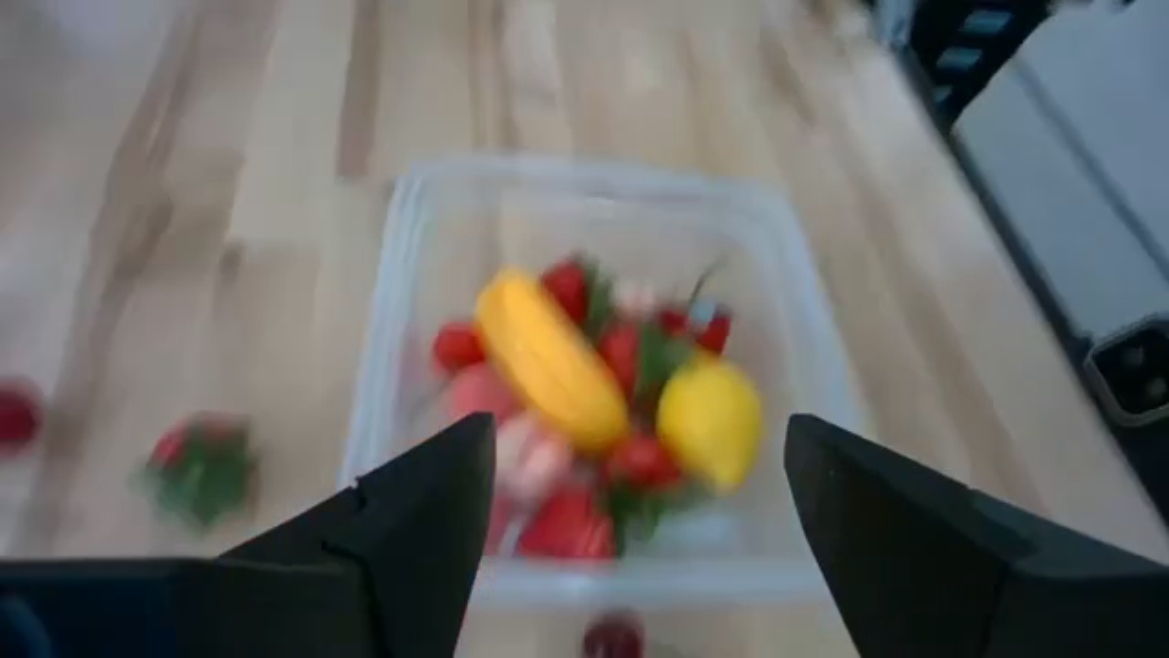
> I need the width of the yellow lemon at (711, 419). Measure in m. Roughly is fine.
0.04 m
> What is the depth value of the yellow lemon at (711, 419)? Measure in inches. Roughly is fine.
9 in
